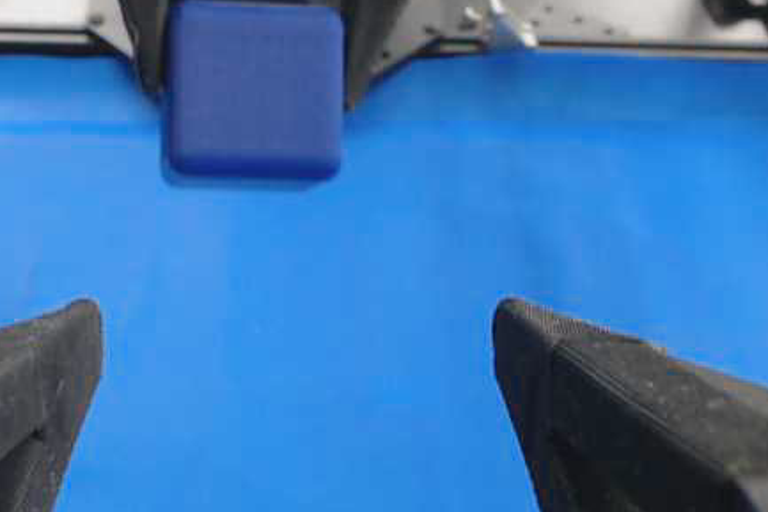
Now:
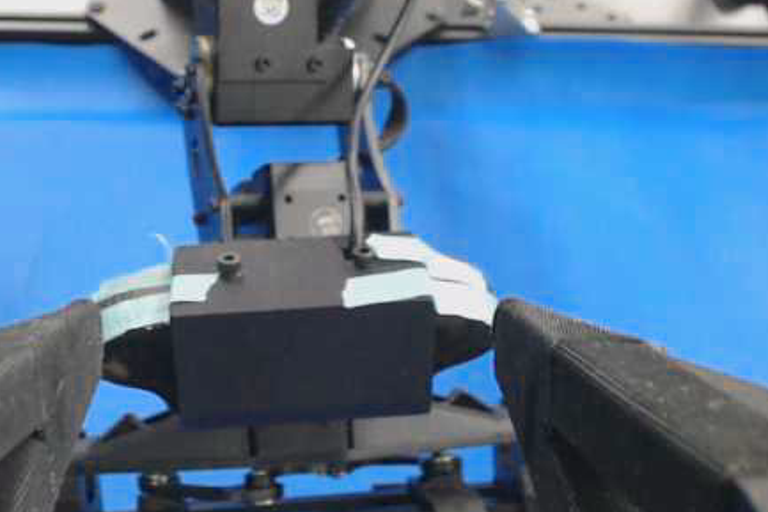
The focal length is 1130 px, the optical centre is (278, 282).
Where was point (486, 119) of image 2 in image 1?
[483, 133]
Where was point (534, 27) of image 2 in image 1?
[532, 41]
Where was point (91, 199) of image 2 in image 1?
[88, 212]
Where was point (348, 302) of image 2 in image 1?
moved
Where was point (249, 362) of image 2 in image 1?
moved
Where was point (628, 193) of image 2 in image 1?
[625, 208]
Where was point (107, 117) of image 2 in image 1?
[105, 130]
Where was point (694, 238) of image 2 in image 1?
[690, 253]
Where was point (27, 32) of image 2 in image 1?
[26, 45]
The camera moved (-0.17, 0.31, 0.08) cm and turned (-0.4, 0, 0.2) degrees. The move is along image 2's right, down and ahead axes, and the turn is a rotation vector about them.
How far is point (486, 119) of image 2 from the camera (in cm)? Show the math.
Same point in image 1: (483, 133)
Lens distortion: small
With the camera's turn undone = (483, 133) rotated by (0.4, 0, -0.2) degrees = (483, 124)
Shift in y = 124 - 119 = 5 px, too small to triangulate
Estimated depth ≈ 60.7 cm
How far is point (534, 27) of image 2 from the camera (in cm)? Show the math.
Same point in image 1: (532, 41)
Lens distortion: small
With the camera's turn undone = (532, 41) rotated by (0.4, 0, -0.2) degrees = (532, 32)
Shift in y = 32 - 27 = 5 px, too small to triangulate
Estimated depth ≈ 62.0 cm
